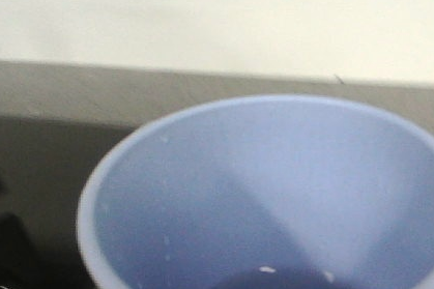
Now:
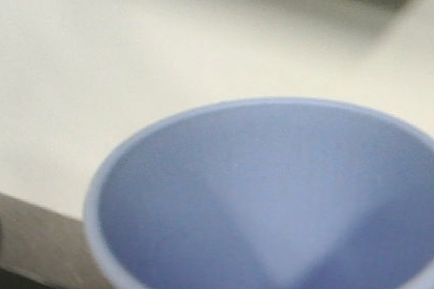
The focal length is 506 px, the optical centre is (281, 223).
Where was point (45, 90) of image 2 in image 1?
out of view
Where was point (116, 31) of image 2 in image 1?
out of view
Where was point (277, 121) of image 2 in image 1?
moved
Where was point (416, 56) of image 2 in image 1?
out of view
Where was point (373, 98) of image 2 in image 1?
out of view
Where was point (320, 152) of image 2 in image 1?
moved
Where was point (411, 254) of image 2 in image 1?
moved
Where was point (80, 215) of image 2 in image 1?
[43, 60]
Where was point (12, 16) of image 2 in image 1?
out of view
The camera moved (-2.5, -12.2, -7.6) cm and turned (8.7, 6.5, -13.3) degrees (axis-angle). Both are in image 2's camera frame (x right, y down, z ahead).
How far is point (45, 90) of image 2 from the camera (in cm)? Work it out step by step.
In image 1: out of view, so can't triangulate
Depth by eye ≈ 46.6 cm
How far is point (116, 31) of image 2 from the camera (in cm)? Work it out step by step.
In image 1: out of view, so can't triangulate
Depth by eye ≈ 42.7 cm
